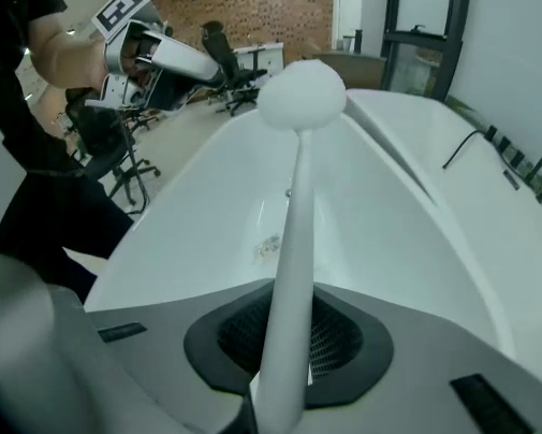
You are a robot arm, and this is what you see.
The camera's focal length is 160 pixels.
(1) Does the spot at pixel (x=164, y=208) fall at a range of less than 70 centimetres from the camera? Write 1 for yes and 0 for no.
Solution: 1
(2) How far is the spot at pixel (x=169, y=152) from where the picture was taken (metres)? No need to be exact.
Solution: 1.91 metres
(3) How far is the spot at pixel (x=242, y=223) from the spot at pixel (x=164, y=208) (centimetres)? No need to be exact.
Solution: 45 centimetres
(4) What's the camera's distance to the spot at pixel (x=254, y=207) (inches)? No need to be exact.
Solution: 38 inches
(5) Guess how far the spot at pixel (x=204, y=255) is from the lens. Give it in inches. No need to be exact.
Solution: 24 inches
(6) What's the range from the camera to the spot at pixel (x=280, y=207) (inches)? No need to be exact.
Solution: 37 inches
